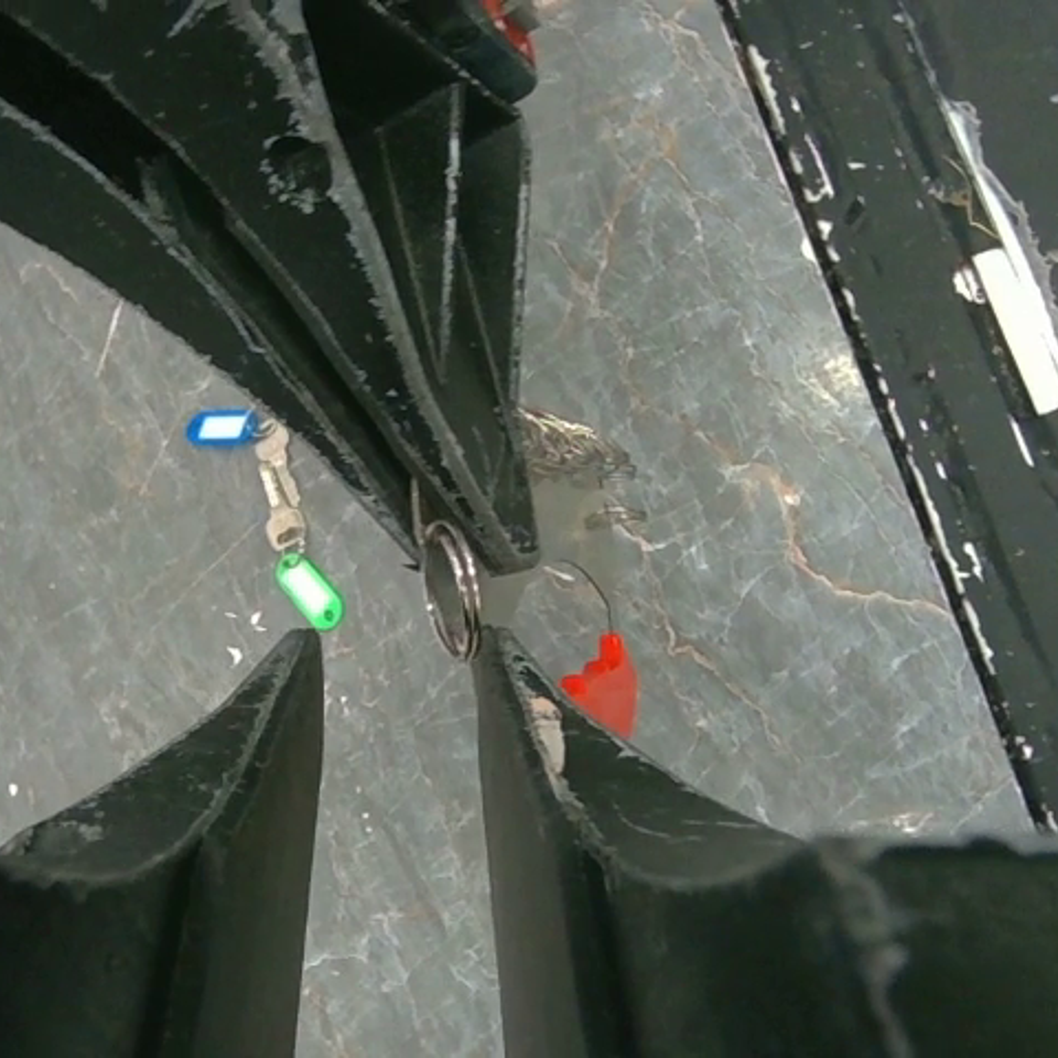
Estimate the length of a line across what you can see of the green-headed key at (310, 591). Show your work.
Physical size ~ 5.0 cm
Edge pixels: (278, 559), (340, 621)
Size in pixels = sqrt((340 - 278)**2 + (621 - 559)**2) = 88 px
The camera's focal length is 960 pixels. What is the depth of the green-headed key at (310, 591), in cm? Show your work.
Depth = focal length * physical size / size in pixels = 960 * 5.0 / 88 = 54.5 cm
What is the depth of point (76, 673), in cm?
60.1
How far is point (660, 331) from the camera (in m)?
0.44
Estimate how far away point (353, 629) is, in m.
0.51
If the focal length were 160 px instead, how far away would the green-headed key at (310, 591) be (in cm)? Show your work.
Depth = focal length * physical size / size in pixels = 160 * 5.0 / 88 = 9.1 cm
